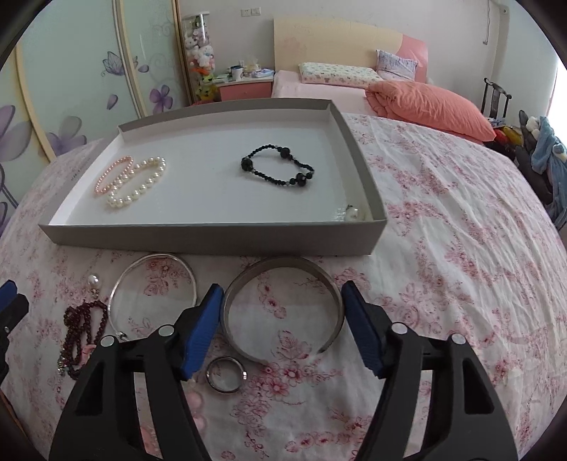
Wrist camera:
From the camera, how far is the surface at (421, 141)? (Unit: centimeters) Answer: 25.1
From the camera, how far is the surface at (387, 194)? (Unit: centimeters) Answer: 17.7
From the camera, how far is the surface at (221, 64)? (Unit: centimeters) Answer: 157.5
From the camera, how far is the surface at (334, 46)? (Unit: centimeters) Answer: 139.2
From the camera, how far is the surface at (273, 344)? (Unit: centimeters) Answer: 10.7
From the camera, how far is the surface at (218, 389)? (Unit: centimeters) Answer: 8.8
